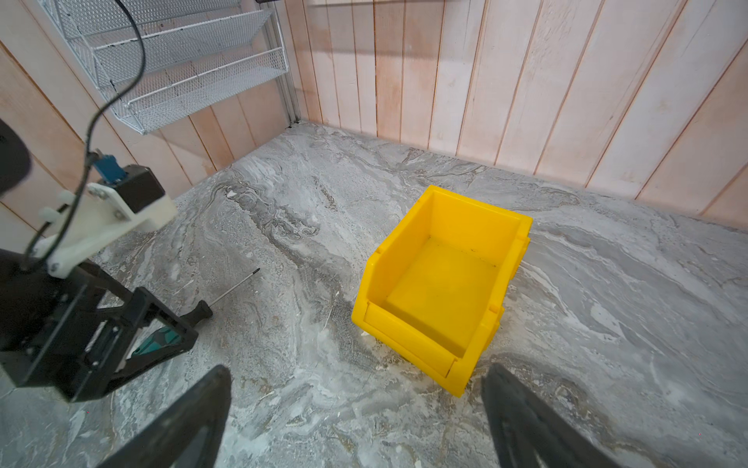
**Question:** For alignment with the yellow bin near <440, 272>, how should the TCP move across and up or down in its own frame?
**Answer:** You'd move 0.112 m to the right and 0.112 m down.

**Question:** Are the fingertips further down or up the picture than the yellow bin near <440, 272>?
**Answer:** The fingertips are further down in the picture.

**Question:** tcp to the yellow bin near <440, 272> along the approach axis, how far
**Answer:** Roughly 0.215 m ahead of the tips.

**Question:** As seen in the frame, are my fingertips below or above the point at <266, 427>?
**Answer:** The fingertips appear above the point at <266, 427> in the frame.

